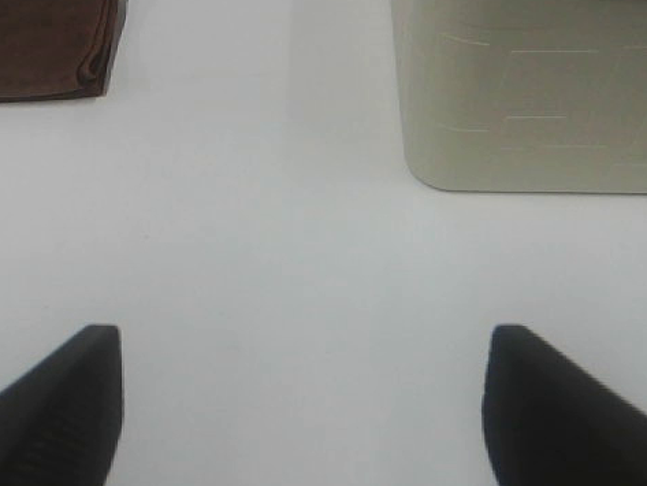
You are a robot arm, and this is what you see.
**Question:** Based on this photo, what's the distance between pixel [508, 295] and pixel [323, 396], in cm? Return JSON.
**Answer:** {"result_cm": 13}

**Question:** what depth is pixel [508, 295] at
Answer in cm. Return JSON.
**Answer:** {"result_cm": 41}

**Question:** Which lies at the greater depth: pixel [323, 396] or pixel [181, 59]? Return JSON.
**Answer:** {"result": "pixel [181, 59]"}

**Question:** need distance pixel [463, 48] to pixel [261, 145]
Answer in cm. Return JSON.
**Answer:** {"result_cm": 18}

**Question:** If I'm looking through this camera, how far away is pixel [261, 145], in cm? Return JSON.
**Answer:** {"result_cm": 49}

**Question:** What's the length of the vector from pixel [181, 59] to pixel [248, 0], in cm? Return JSON.
**Answer:** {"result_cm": 9}

**Question:** So how far away from us is pixel [463, 48] in this picture, in cm? Return JSON.
**Answer:** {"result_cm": 35}

